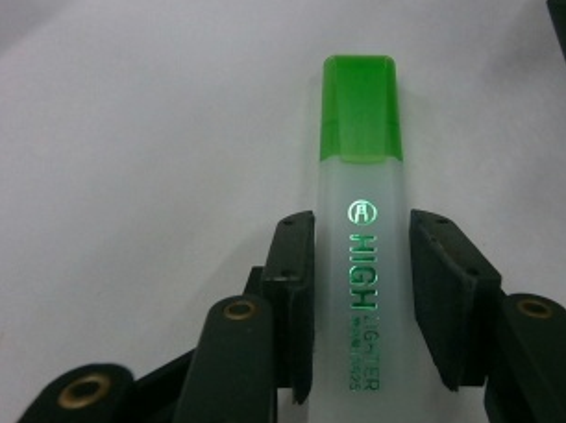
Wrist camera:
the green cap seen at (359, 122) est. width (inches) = 0.8
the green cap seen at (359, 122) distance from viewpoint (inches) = 3.9
